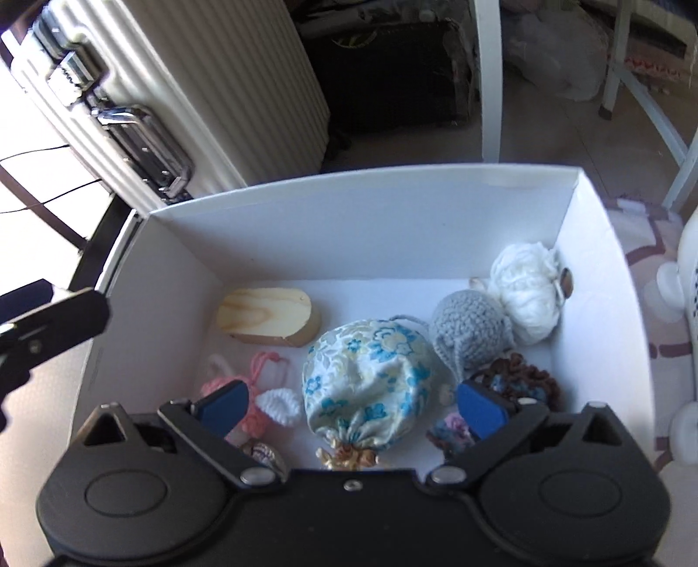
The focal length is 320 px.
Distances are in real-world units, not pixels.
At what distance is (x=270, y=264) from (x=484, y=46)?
1.051ft

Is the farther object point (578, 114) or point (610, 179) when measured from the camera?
point (578, 114)

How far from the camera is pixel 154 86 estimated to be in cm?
20.8

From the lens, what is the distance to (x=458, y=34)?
0.40 meters

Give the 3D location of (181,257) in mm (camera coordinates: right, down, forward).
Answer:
(-152, -39, 252)

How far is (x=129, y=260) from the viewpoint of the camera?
0.652 feet

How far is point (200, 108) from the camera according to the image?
24.4 cm

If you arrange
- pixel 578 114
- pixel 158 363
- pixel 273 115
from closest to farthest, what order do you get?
pixel 158 363 → pixel 273 115 → pixel 578 114

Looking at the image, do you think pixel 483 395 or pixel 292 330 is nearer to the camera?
pixel 483 395

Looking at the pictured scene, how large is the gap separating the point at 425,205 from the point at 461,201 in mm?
21

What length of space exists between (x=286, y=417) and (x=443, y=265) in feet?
0.51

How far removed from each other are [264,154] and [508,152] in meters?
0.45

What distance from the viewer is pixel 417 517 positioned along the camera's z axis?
0.148 feet

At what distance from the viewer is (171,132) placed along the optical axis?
0.26m

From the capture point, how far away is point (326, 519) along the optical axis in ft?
0.15

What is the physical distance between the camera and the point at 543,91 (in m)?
0.59

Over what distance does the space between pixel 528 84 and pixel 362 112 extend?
0.47m

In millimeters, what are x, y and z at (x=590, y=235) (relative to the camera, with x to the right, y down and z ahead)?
(126, -36, 139)

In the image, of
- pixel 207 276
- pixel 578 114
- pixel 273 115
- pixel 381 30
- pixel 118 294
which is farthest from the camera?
pixel 578 114

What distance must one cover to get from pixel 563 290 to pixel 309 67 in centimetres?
54.1

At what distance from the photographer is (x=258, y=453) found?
0.20 metres

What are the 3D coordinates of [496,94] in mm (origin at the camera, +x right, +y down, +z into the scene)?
(164, -242, 297)

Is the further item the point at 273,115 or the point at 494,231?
the point at 273,115
